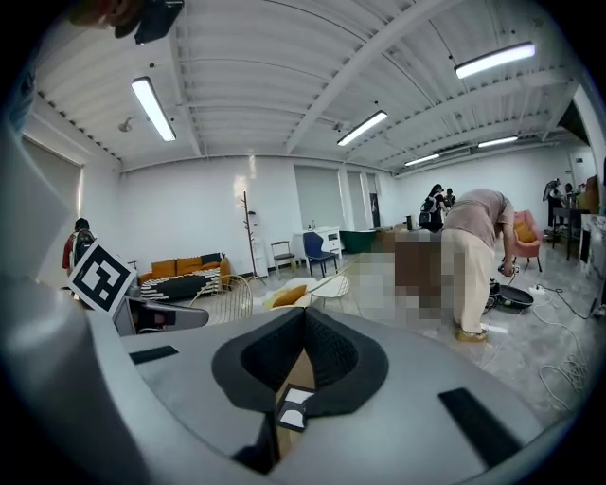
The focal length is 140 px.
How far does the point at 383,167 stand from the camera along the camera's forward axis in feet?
14.863

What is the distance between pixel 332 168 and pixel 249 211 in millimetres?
2919

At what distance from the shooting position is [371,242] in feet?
12.743

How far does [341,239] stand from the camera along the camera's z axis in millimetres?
3897

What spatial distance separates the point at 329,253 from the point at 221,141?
3.184m

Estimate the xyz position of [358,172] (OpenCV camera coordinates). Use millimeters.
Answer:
(1940, -2343, 4678)

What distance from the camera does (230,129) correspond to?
2.121m

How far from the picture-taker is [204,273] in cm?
226.5

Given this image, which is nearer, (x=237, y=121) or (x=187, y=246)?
(x=237, y=121)

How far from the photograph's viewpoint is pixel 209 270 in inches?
93.90

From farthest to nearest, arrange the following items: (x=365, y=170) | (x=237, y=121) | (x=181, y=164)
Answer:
1. (x=365, y=170)
2. (x=181, y=164)
3. (x=237, y=121)

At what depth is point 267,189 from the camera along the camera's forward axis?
3286 mm

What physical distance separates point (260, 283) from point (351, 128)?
3.732 meters

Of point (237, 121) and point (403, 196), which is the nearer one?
point (237, 121)

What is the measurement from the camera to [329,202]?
4189 millimetres

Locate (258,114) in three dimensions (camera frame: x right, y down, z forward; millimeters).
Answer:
(-759, -2098, 1910)

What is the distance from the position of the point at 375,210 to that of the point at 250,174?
4.351 m
